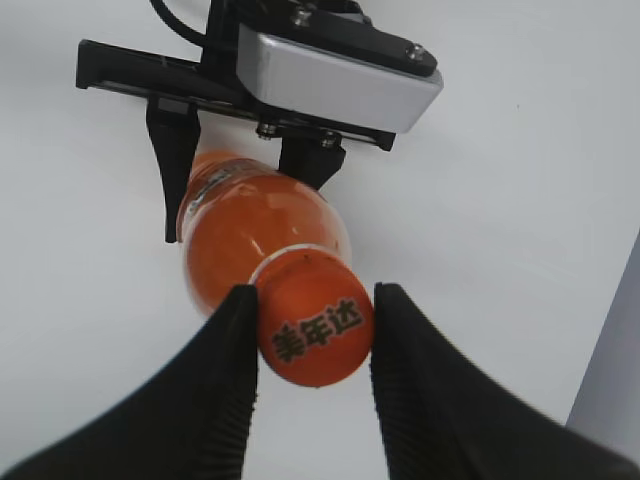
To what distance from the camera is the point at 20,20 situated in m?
0.295

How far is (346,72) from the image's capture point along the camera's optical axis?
168mm

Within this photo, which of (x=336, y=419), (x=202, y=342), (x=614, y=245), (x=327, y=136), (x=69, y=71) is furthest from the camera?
(x=614, y=245)

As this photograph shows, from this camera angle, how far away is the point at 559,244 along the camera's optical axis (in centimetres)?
43.4

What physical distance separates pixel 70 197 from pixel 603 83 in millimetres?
425

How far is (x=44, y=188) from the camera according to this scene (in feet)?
1.024

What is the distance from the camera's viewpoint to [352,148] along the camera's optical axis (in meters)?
0.366

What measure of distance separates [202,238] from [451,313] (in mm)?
300

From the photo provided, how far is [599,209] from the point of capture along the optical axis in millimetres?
441

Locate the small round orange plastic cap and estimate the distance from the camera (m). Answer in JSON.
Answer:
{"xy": [317, 331], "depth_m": 0.113}

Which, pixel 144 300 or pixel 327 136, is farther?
pixel 144 300

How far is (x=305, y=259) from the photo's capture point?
0.406ft

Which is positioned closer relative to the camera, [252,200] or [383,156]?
[252,200]

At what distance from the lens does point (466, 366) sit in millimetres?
84

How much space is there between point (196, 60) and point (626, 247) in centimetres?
41.0

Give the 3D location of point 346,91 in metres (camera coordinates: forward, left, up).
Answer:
(0.173, -0.009, 0.046)

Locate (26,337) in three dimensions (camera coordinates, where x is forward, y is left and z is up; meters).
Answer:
(0.322, 0.192, -0.076)

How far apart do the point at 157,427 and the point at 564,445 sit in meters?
0.052
